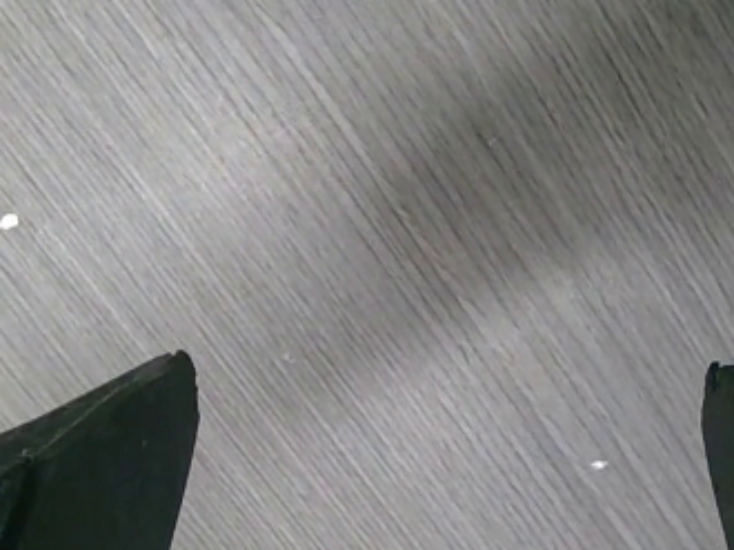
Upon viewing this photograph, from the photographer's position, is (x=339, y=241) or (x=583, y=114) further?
(x=339, y=241)

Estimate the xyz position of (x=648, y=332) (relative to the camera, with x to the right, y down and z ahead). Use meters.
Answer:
(0.074, 0.015, 0.223)

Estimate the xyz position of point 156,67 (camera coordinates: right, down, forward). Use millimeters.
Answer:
(-52, -52, 224)

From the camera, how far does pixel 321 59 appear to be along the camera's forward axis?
0.22 m

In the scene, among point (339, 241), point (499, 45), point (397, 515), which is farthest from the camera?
point (397, 515)

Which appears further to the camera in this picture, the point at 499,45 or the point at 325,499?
the point at 325,499

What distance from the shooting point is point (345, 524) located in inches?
10.09

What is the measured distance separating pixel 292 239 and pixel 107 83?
0.198ft

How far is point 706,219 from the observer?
21.2cm

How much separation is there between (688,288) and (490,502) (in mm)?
83

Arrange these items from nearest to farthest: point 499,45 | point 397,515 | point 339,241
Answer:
point 499,45 < point 339,241 < point 397,515

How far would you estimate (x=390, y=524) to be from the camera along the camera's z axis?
25.4cm

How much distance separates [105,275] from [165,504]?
0.12 meters

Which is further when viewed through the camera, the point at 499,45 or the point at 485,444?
the point at 485,444

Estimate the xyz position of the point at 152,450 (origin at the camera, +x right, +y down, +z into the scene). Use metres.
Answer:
(-0.031, 0.026, 0.132)

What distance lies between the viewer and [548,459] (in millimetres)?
239

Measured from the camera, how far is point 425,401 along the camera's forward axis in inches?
9.46

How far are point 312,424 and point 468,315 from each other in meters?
0.06

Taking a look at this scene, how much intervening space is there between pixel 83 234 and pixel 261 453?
77mm

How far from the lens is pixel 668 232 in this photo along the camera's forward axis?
0.21 m

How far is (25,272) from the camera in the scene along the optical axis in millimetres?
248

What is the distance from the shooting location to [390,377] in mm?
240

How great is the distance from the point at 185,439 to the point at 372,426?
104mm
